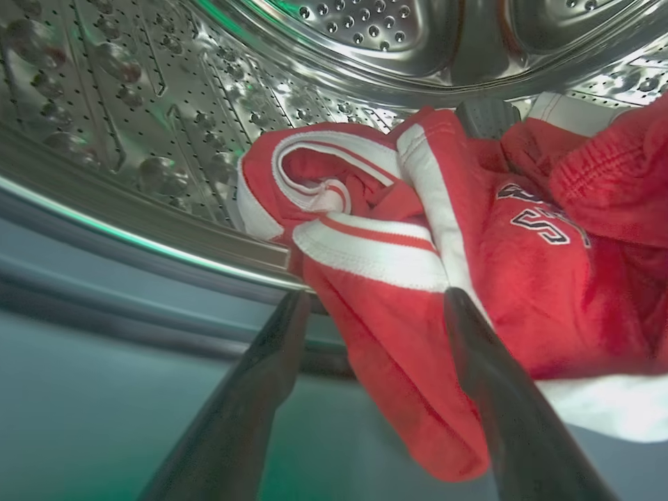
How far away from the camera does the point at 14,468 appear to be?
0.290ft

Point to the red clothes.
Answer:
(557, 278)

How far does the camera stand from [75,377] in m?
0.104

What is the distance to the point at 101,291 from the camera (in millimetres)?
113

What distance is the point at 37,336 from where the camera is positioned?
105mm

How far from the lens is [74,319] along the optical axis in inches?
4.37

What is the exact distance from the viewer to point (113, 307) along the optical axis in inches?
4.52

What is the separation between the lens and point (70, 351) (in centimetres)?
10.7

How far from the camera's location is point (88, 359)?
0.108m
